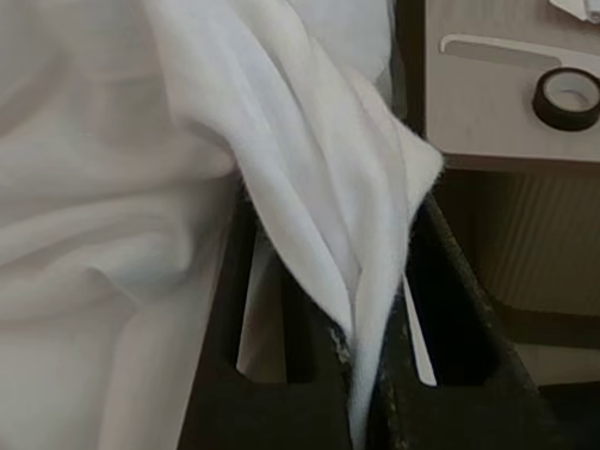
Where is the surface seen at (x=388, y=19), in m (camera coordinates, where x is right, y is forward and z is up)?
(0.076, 0.679, 0.183)

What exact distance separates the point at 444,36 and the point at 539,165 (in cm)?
16.1

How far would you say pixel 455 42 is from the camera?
698 millimetres

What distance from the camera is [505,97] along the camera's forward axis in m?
0.655

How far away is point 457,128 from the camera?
2.086 ft

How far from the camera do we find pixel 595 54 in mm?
680

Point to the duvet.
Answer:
(178, 74)

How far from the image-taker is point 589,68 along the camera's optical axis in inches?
26.39

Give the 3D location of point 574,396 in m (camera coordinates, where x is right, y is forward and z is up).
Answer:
(0.348, 1.009, -0.218)

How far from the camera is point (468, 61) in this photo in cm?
68.3

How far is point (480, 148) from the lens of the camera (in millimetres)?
620

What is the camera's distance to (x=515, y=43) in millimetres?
690
